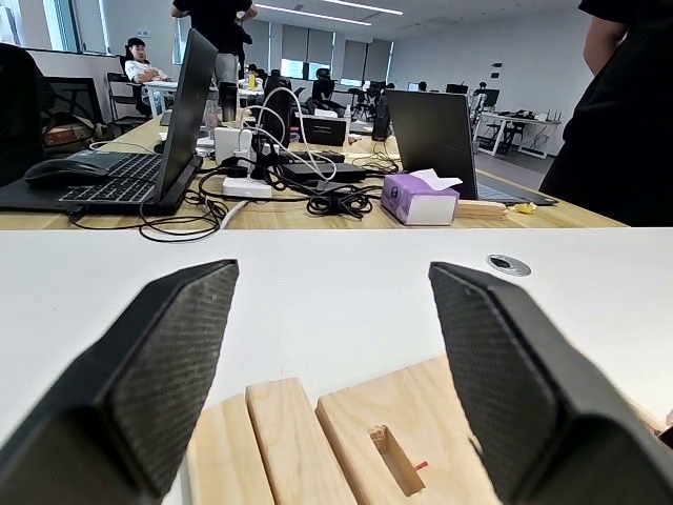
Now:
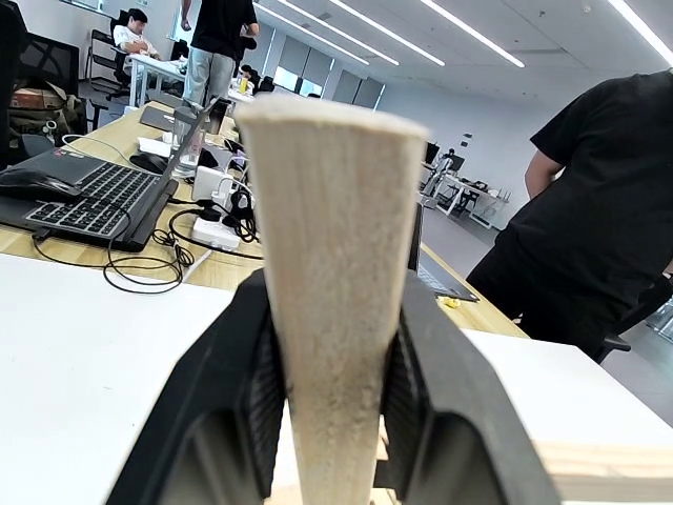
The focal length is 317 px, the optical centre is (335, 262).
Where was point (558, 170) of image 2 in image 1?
[622, 34]
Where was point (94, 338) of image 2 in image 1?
[135, 281]
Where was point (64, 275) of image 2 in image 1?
[100, 237]
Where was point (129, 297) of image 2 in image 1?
[167, 246]
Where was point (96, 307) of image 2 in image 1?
[135, 258]
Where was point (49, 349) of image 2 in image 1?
[90, 294]
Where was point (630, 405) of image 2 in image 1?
out of view
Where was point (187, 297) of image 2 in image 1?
[226, 239]
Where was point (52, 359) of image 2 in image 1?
[92, 301]
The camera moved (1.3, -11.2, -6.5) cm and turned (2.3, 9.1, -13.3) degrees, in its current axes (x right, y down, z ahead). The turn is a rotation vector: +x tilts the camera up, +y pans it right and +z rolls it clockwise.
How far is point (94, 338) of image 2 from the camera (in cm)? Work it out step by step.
Match in image 1: (135, 281)
Lens distortion: small
Corrected for the turn = (135, 281) rotated by (-2.3, -9.1, 13.3) degrees = (56, 238)
Parallax in y = 238 - 338 = -100 px
Pixels from centre = 238 - 262 = -24 px
Depth = (focal length × move down - pixels from centre × move ahead) / parallax = (317 × (-11.2) - (-24) × (-6.5)) / (-100) = (-3550.4 - 156) / (-100) = -3706.4 / (-100) = 37.1 cm
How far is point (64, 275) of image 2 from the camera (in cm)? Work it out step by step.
Match in image 1: (100, 237)
Lens distortion: small
Corrected for the turn = (100, 237) rotated by (-2.3, -9.1, 13.3) degrees = (26, 180)
Parallax in y = 180 - 275 = -95 px
Pixels from centre = 180 - 262 = -82 px
Depth = (focal length × move down - pixels from centre × move ahead) / parallax = (317 × (-11.2) - (-82) × (-6.5)) / (-95) = (-3550.4 - 533) / (-95) = -4083.4 / (-95) = 43.0 cm
